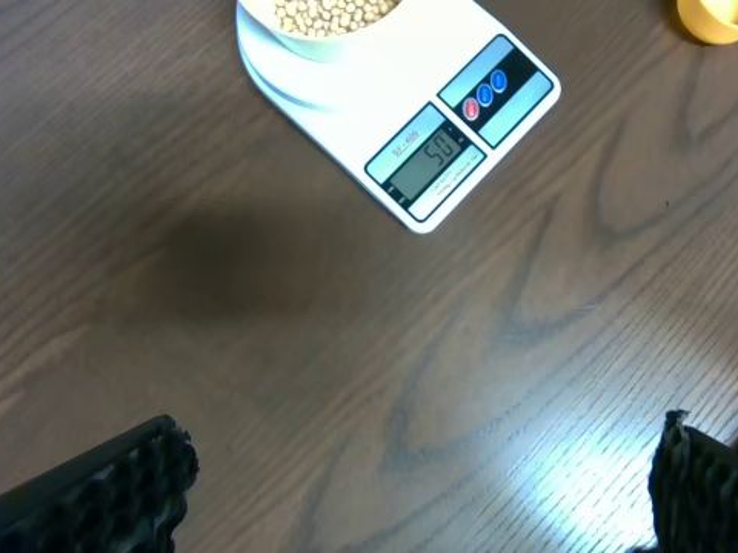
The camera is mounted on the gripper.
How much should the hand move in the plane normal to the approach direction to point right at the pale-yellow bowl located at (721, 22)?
21.0 cm to the right, 8.0 cm up
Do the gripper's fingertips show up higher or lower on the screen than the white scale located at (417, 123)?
lower
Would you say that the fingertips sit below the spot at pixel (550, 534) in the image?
no
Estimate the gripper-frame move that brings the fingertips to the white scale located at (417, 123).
0.7 cm to the left, 1.6 cm up, 28.3 cm forward
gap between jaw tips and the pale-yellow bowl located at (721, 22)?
39.7 cm
